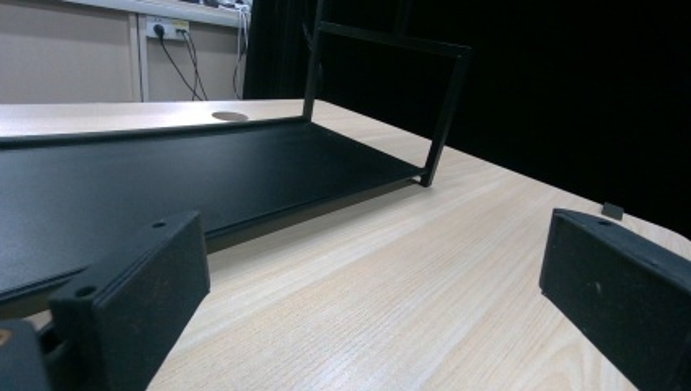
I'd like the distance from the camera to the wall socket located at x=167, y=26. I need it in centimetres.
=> The wall socket located at x=167, y=26 sits about 146.2 cm away.
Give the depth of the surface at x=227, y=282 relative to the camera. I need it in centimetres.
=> Roughly 20.3 cm.
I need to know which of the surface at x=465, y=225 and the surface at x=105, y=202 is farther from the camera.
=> The farther one is the surface at x=465, y=225.
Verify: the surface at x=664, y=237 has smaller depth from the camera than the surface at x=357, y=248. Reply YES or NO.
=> NO
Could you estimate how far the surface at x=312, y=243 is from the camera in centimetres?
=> That's 25.2 cm.
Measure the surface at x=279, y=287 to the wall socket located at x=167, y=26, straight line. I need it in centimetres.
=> roughly 162.7 cm
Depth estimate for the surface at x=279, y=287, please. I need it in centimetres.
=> I'd say 20.7 cm.
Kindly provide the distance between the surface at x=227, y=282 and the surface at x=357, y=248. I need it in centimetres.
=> I get 9.4 cm.
